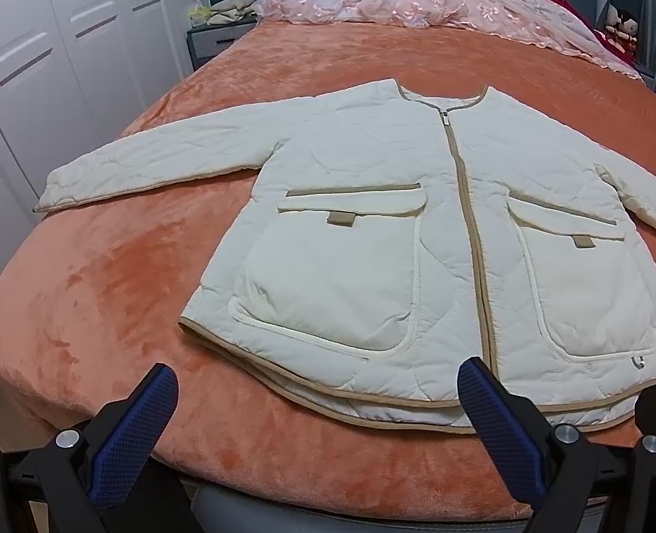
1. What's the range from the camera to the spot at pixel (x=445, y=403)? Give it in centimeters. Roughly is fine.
about 23 cm
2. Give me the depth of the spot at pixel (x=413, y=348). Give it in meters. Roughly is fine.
about 0.27 m
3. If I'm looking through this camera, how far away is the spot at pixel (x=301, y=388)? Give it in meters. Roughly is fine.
about 0.26 m
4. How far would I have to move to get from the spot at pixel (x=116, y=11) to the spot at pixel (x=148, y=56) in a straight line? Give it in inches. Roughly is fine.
about 13 in
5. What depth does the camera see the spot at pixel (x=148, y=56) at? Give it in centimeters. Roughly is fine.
about 132 cm
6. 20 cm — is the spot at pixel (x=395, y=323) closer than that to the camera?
no
